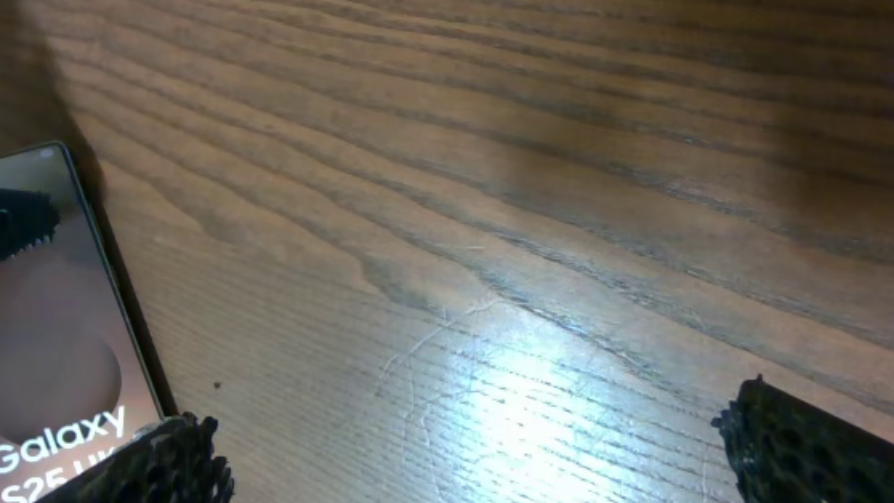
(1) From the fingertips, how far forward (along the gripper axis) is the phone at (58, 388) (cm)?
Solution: 11.4 cm.
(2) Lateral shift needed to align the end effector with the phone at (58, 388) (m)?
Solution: Left by 0.179 m.
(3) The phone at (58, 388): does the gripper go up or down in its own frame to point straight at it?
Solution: Down.
